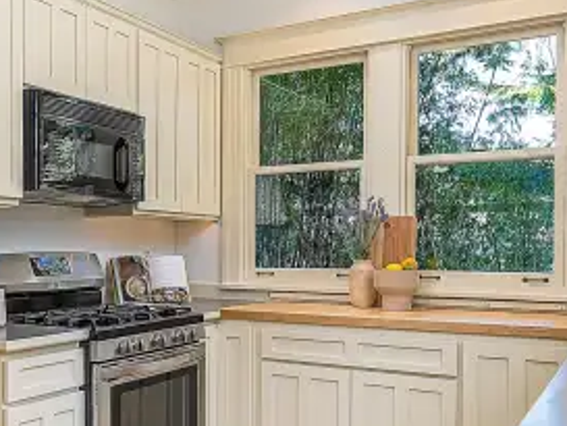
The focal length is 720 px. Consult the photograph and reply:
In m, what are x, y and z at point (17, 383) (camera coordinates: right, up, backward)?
(-0.86, -0.56, -2.22)

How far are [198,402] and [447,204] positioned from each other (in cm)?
159

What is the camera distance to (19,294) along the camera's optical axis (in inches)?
116

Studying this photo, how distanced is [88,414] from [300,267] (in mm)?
1805

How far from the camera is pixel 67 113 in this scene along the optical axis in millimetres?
2900

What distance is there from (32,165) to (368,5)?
2.05 m

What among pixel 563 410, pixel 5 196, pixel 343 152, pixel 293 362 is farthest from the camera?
pixel 343 152

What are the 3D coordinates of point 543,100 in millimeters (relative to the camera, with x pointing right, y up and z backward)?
(1168, 512, -3704)

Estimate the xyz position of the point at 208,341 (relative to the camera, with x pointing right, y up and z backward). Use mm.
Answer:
(-356, -608, -3390)

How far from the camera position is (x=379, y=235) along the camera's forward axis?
3800mm

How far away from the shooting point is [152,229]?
4.17 m

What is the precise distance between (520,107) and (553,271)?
786 mm

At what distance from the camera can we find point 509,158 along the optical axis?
3711mm

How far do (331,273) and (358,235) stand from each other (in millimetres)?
243

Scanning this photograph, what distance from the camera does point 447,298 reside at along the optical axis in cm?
372

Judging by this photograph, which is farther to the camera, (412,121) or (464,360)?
(412,121)

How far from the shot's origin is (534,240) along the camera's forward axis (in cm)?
366

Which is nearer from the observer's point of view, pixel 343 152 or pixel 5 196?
pixel 5 196

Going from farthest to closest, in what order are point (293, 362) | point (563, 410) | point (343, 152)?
point (343, 152) > point (293, 362) > point (563, 410)

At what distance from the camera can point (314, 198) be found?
13.5 feet

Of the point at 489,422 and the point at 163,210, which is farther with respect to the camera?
the point at 163,210

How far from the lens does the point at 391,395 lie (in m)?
3.17

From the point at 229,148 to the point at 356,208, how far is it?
82 cm
